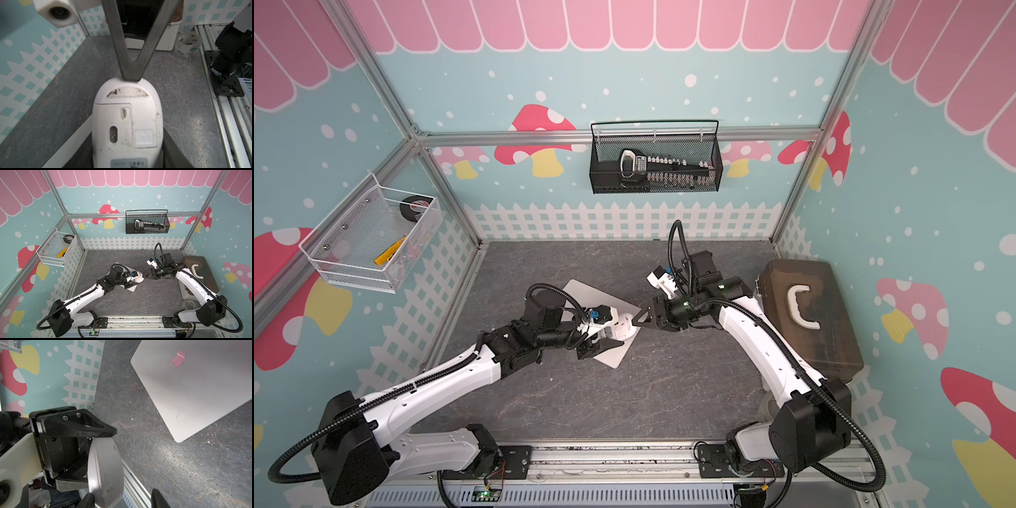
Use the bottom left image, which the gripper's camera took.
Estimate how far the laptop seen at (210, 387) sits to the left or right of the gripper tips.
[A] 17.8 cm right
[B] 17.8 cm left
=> [A] 17.8 cm right
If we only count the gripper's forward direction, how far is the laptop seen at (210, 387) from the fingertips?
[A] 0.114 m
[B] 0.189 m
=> [B] 0.189 m
